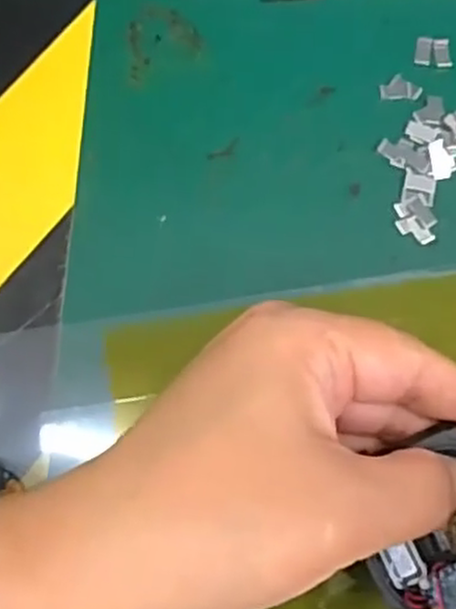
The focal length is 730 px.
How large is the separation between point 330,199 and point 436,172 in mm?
36

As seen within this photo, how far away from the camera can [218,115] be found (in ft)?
0.84

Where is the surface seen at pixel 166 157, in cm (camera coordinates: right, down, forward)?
(-2.2, -5.1, 25.1)

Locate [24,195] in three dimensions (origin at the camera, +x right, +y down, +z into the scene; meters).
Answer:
(-0.070, -0.038, 0.246)

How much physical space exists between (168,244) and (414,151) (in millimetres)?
90

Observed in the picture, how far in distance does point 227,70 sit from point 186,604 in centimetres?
18.0

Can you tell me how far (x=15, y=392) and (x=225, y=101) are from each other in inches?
4.85

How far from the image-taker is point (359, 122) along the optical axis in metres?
0.26

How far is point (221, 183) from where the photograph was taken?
250 millimetres

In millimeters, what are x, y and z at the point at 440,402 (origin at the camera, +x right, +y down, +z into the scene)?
(55, 25, 194)

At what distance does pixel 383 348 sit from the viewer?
0.612 feet

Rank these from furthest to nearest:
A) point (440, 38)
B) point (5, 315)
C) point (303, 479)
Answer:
point (440, 38) → point (5, 315) → point (303, 479)

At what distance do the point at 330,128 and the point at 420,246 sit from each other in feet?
0.17

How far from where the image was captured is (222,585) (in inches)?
6.10

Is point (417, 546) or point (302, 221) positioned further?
point (302, 221)

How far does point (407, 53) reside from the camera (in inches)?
10.30

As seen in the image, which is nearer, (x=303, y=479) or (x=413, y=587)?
(x=303, y=479)

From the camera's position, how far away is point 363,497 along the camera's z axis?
0.533 feet

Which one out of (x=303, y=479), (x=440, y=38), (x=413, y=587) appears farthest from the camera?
(x=440, y=38)

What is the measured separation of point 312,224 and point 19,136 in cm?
10.7

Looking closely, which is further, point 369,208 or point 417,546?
point 369,208

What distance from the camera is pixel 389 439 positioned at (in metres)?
0.21

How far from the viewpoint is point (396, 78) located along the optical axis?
0.848ft
